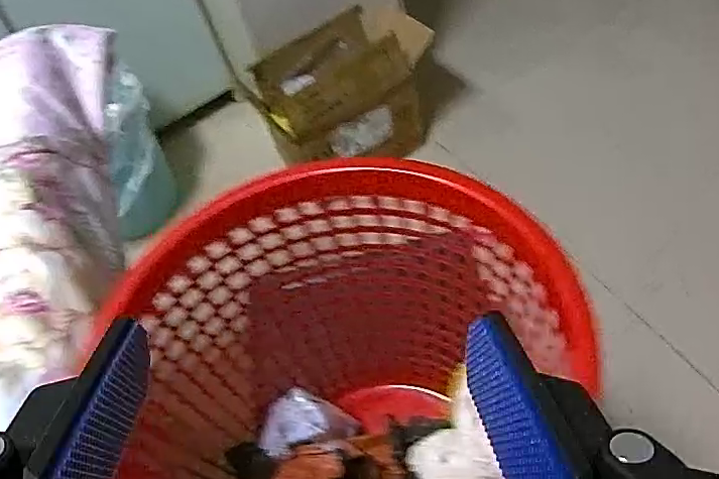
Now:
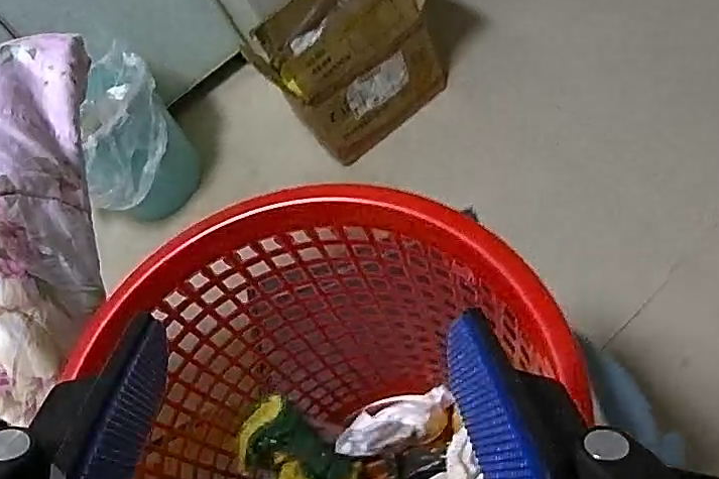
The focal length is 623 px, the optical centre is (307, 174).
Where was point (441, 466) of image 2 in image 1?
[448, 424]
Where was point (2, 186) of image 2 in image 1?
[42, 144]
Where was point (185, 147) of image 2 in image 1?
[166, 173]
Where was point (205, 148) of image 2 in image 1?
[184, 178]
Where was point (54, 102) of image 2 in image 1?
[87, 84]
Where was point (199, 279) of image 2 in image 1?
[239, 235]
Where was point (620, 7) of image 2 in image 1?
[599, 85]
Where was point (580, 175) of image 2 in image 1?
hidden
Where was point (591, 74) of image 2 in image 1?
[565, 144]
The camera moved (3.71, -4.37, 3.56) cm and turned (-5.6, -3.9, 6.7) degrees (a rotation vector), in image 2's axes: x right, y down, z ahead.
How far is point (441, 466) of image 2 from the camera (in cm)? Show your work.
Same point in image 1: (448, 424)
Lens distortion: too large to triangulate
Estimated depth ≈ 25.7 cm
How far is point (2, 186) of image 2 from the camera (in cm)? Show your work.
Same point in image 1: (42, 144)
Lens distortion: too large to triangulate
Estimated depth ≈ 34.2 cm
